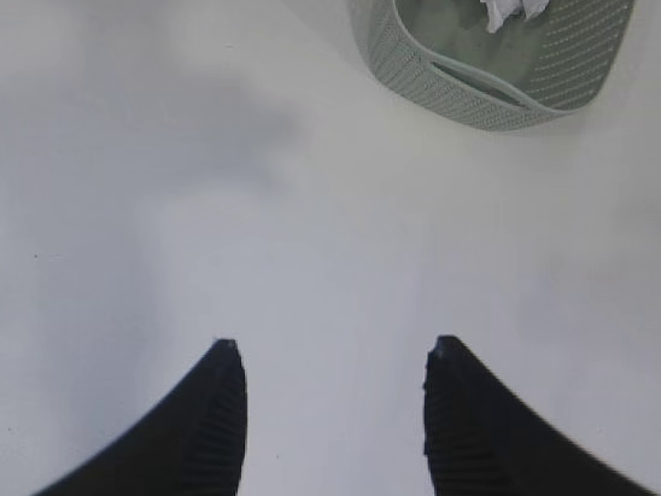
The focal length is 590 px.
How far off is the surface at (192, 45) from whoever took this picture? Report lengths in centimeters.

About 39.9 centimeters

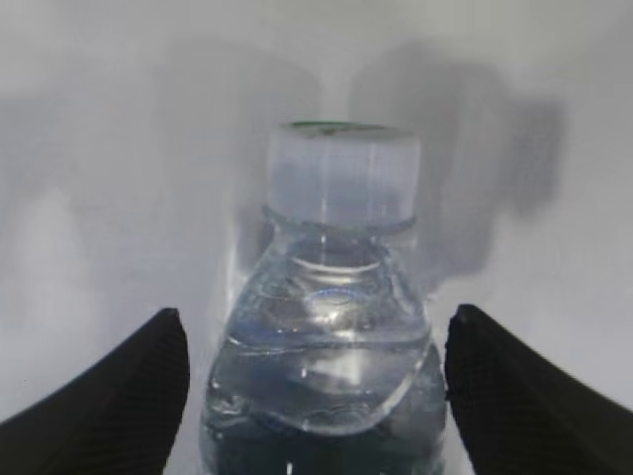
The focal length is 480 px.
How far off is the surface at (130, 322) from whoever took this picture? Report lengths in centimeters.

About 15.0 centimeters

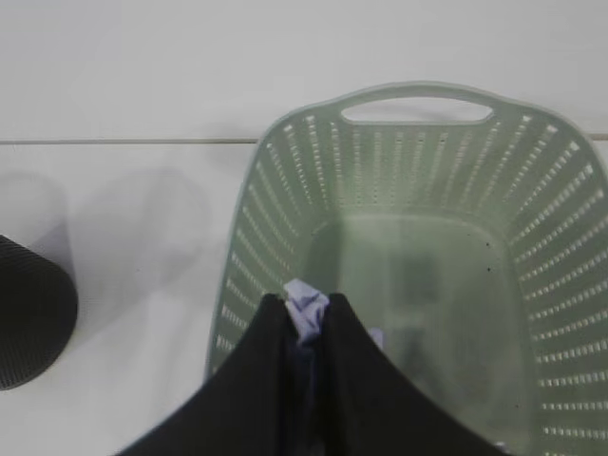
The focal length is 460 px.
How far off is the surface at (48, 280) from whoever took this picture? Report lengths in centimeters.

About 26.3 centimeters

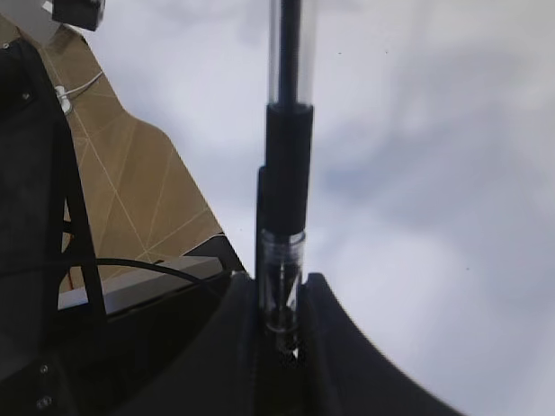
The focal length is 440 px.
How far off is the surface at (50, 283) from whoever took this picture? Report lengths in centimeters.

About 47.9 centimeters

